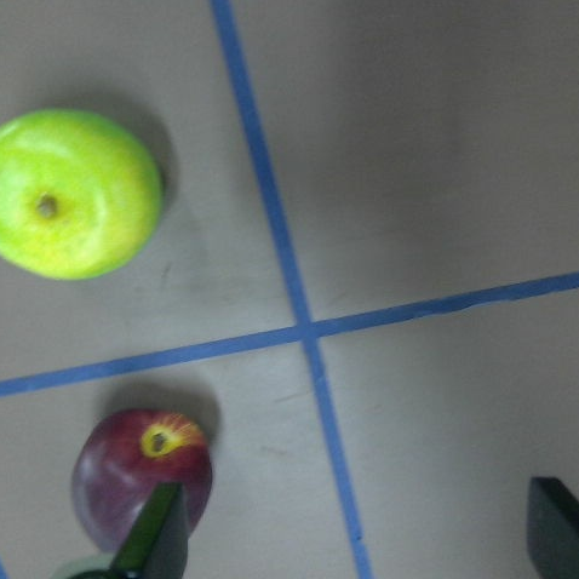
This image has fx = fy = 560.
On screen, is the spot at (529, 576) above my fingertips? No
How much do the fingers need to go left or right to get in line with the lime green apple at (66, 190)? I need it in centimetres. Left by 11.8 centimeters
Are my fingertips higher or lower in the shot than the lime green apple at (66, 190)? Lower
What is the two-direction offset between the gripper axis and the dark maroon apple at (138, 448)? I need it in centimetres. Left by 10.2 centimeters, down by 3.9 centimeters
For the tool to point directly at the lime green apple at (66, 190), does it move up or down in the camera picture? Up
